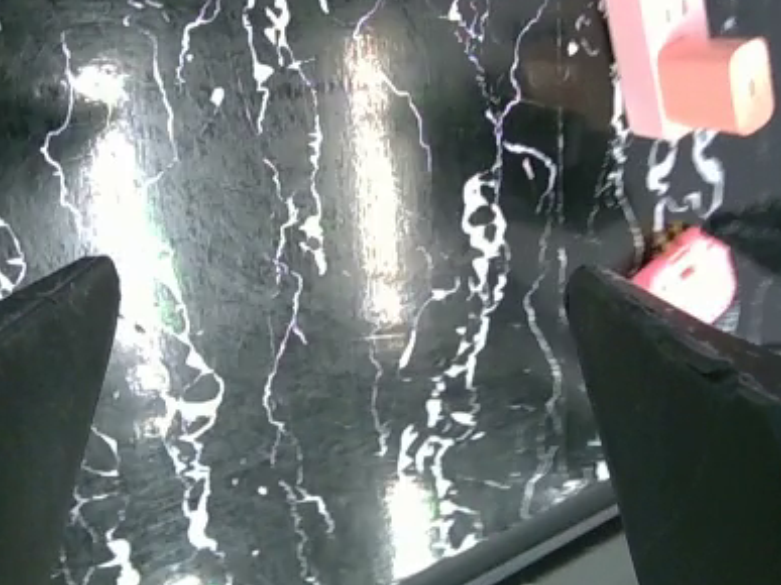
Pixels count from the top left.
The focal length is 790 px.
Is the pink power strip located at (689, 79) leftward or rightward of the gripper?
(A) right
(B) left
(A) right
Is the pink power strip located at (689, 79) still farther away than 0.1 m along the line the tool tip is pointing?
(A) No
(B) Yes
(B) Yes
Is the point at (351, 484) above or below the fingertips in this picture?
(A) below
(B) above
(A) below
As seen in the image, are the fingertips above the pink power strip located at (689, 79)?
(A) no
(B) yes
(A) no
